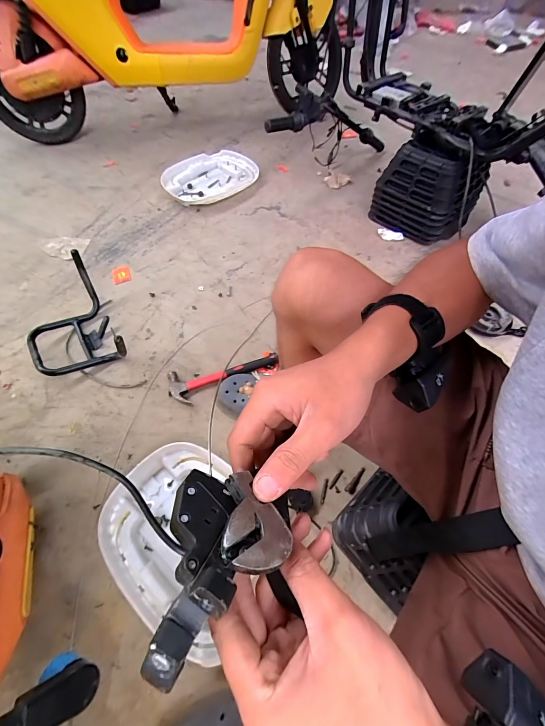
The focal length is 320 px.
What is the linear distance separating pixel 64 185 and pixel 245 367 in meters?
1.110

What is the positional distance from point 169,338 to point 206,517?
73.9 centimetres

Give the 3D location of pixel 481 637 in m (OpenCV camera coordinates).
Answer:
(0.192, 0.254, 0.291)

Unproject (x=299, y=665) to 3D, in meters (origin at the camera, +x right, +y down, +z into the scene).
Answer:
(0.013, 0.148, 0.155)

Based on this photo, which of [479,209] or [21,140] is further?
[21,140]

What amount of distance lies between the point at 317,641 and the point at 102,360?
2.664 feet

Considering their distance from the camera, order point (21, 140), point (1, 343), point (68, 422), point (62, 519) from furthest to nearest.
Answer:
point (21, 140), point (1, 343), point (68, 422), point (62, 519)

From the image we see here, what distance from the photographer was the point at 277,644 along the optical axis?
6.97 inches

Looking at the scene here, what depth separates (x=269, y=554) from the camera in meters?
0.173

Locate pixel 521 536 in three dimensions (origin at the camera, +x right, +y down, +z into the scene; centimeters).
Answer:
(20.5, 14.3, 26.0)

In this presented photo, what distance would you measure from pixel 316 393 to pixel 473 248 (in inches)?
9.06

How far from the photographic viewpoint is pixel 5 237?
1.069 metres

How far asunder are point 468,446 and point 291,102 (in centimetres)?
159.1

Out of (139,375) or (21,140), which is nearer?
(139,375)

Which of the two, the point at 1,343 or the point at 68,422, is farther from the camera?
the point at 1,343

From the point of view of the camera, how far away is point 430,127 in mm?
901

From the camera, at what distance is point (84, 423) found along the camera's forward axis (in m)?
0.742

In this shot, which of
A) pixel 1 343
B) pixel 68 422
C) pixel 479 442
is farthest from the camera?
pixel 1 343

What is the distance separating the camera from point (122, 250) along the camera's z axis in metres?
1.049

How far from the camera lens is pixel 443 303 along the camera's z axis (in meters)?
0.281

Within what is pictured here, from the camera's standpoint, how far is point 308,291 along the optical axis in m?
0.338

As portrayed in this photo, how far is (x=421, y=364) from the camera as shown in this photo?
0.952ft

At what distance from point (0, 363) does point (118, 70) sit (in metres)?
1.201
